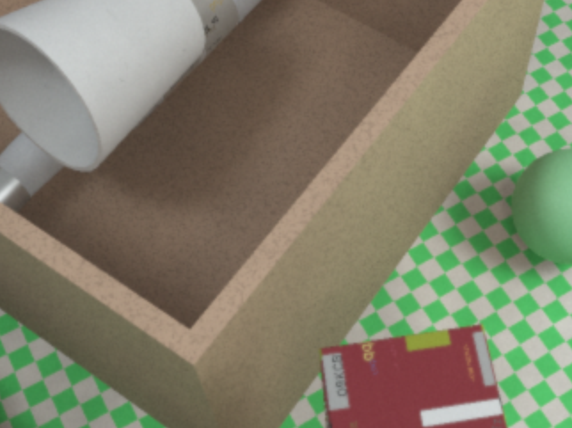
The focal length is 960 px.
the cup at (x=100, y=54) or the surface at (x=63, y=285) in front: the surface at (x=63, y=285)
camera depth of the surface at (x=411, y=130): 0.448 m
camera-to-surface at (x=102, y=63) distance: 0.488 m
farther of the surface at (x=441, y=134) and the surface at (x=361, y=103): the surface at (x=361, y=103)
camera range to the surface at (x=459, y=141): 0.539 m
